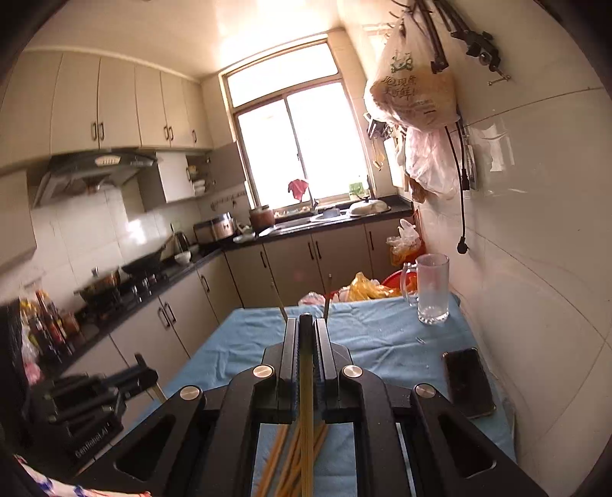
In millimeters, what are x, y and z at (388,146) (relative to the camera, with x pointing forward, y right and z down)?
(1497, 641, -871)

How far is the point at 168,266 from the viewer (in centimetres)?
160.6

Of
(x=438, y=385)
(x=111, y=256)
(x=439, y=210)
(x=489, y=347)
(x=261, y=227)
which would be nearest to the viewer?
(x=438, y=385)

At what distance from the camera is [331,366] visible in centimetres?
8.3

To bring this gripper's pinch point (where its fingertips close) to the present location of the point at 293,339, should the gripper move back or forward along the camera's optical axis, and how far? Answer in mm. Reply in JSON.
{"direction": "back", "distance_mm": 27}

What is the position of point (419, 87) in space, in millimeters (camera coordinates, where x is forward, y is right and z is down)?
(392, 284, -426)

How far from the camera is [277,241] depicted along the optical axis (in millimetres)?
1688

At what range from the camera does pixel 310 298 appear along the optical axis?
1.12 m

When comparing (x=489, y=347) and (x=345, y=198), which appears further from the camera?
(x=345, y=198)

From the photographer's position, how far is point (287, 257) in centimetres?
171.6

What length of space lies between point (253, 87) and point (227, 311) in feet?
7.18

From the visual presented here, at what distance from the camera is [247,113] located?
2003mm

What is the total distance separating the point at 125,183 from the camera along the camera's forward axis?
1434mm

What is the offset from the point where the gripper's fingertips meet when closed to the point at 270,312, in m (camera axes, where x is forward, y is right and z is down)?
(0.625, -0.105, 0.120)

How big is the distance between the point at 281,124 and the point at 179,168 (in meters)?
1.04

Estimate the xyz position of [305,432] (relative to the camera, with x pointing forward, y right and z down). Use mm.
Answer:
(109, 2, 96)

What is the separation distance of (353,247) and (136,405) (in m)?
1.64

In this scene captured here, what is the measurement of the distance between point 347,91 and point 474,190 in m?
1.79

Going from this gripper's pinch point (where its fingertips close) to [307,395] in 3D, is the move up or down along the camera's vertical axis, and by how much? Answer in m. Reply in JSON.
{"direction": "down", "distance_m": 0.035}

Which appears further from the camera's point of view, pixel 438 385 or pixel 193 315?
pixel 193 315

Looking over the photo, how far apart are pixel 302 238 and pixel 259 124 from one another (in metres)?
1.35

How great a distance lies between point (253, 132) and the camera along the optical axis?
2070mm

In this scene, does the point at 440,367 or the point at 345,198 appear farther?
the point at 345,198

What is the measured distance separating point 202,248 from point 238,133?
1233mm

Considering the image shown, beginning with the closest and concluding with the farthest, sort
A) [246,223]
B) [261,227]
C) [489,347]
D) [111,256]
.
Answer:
[489,347] < [111,256] < [261,227] < [246,223]

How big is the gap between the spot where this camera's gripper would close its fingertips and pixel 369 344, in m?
0.42

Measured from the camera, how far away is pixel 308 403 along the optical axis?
114 millimetres
